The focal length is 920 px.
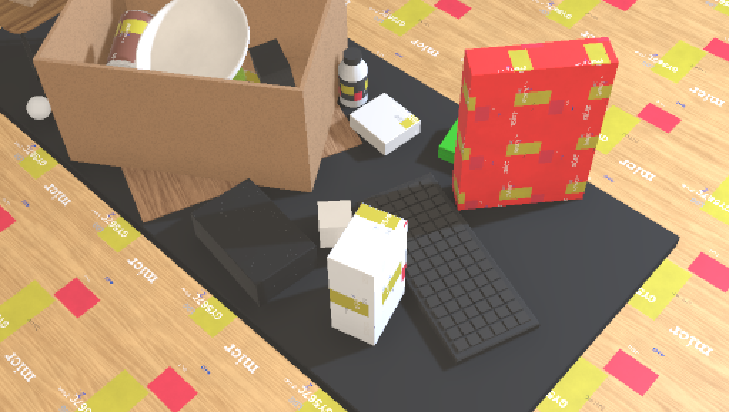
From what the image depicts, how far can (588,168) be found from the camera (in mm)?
1361

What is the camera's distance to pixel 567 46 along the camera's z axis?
3.986 ft

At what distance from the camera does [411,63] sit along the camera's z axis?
9.590 feet

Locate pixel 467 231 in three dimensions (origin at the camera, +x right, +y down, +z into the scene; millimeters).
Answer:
(150, 37, 1359)

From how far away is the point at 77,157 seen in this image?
1467 millimetres

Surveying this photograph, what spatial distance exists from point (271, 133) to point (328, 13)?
0.662 ft

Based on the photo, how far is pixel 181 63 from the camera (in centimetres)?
143.2

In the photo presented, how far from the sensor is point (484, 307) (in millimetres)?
1279

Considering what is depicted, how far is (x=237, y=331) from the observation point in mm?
2324

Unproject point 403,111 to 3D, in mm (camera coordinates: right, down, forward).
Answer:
(62, -152, 1492)

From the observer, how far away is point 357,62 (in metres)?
1.477

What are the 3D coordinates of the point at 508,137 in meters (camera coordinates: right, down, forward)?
(0.200, -0.095, 1.287)

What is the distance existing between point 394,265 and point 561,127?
0.307 m

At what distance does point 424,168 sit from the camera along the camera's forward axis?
1457 millimetres

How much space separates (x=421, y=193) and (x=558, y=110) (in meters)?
0.255
